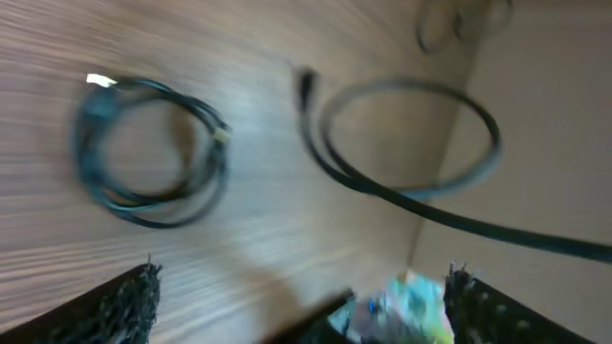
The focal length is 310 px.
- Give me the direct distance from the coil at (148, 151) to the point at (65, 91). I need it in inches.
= 2.7
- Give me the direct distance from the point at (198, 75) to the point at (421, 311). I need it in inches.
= 103.7
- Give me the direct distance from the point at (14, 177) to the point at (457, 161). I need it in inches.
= 36.9
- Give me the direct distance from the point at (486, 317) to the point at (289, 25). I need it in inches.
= 12.5
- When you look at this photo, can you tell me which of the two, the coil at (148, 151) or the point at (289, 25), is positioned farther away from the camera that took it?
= point at (289, 25)
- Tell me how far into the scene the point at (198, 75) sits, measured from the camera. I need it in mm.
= 264
